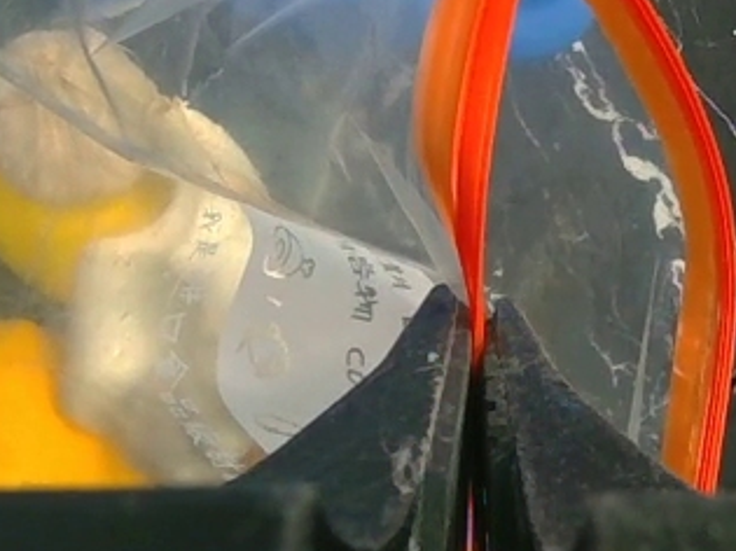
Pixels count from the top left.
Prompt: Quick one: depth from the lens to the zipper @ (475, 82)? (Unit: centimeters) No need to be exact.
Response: 13 centimeters

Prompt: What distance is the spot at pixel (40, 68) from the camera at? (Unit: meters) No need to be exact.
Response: 0.29 meters

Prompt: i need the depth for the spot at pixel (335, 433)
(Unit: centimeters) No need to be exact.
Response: 9 centimeters

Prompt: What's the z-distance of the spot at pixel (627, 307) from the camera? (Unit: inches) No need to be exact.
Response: 19 inches

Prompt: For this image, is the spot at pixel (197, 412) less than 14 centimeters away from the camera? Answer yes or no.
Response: no

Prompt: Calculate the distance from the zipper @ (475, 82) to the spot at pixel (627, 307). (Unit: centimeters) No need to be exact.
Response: 37 centimeters

